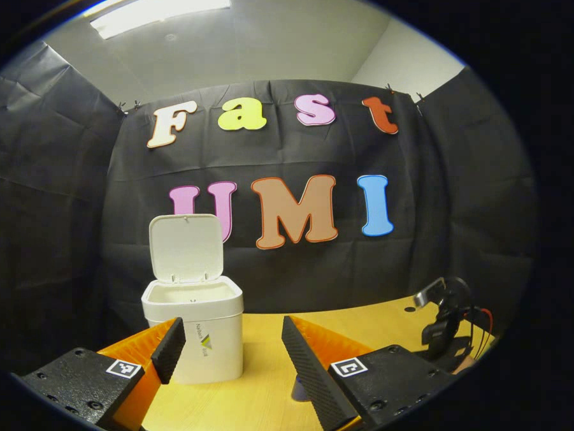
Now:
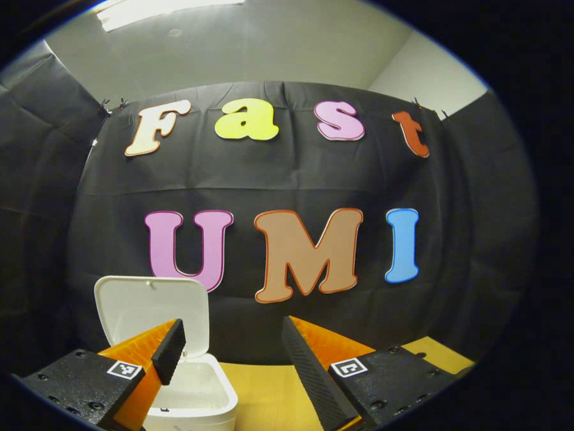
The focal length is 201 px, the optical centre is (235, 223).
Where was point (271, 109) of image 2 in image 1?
[260, 105]
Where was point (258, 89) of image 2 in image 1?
[249, 89]
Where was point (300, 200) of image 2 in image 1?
[285, 171]
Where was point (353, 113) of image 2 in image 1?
[326, 103]
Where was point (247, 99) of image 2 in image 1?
[241, 98]
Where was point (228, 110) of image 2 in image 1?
[227, 108]
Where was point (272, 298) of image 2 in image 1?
[270, 245]
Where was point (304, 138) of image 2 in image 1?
[287, 125]
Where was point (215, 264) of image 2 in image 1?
[225, 221]
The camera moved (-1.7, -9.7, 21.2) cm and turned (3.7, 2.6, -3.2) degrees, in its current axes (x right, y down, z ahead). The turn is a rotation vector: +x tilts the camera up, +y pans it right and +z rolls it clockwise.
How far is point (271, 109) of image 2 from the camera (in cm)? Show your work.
Same point in image 1: (260, 105)
Lens distortion: too large to triangulate
Estimated depth ≈ 64.0 cm
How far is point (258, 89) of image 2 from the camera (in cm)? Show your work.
Same point in image 1: (249, 89)
Lens distortion: too large to triangulate
Estimated depth ≈ 67.2 cm
